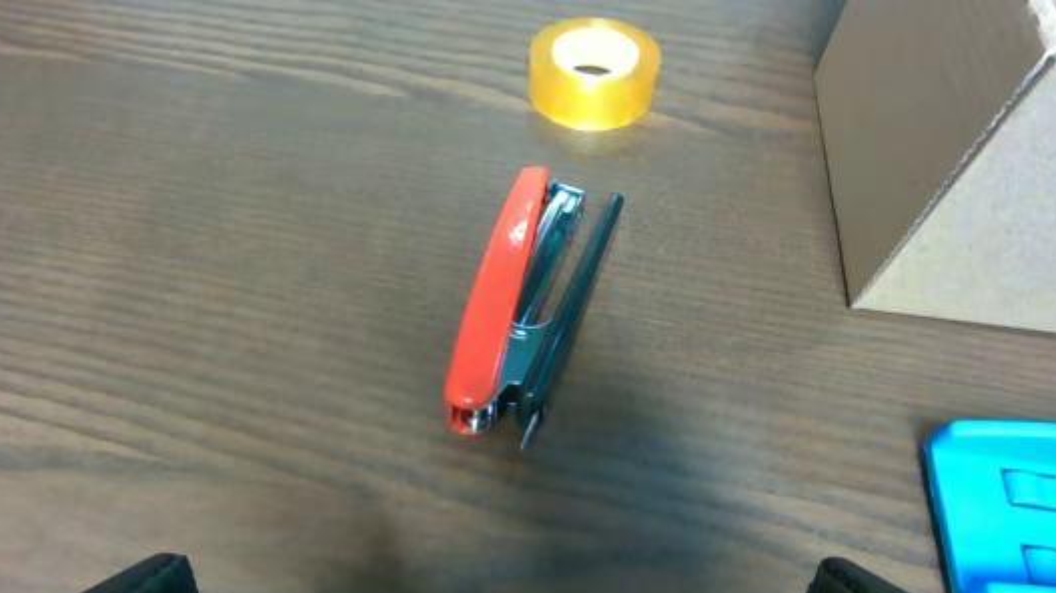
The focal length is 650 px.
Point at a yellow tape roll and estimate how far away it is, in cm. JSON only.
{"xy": [596, 57], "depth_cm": 28.1}
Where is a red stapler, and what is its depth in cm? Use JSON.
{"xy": [511, 353], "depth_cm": 19.7}
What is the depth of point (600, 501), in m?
0.192
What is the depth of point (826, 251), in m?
0.242
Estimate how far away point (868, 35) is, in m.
0.239
